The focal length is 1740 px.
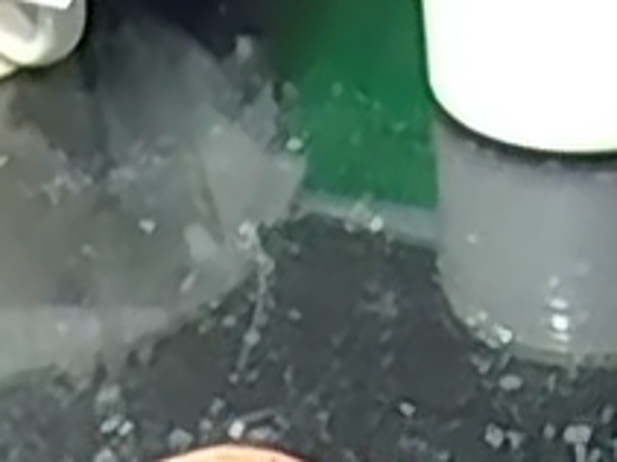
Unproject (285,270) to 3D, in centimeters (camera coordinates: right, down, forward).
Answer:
(-0.5, 0.9, 41.6)

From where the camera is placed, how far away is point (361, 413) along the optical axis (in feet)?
1.207

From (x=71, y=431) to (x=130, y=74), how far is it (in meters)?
0.204

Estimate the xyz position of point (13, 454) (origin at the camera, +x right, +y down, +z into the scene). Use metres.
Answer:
(-0.061, 0.046, 0.370)

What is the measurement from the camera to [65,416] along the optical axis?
37.7cm

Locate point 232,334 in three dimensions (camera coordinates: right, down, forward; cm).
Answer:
(-1.7, 2.3, 39.7)

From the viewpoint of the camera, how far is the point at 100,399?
1.254 ft

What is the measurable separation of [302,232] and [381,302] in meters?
0.040

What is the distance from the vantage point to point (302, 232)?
1.417 ft

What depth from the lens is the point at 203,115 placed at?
561mm

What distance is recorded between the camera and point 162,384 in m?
0.384

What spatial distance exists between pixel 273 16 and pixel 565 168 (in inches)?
6.42

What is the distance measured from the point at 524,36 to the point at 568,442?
129 mm

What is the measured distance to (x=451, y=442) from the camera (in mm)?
356

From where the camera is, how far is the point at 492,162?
1.492 ft

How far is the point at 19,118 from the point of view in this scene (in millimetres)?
520
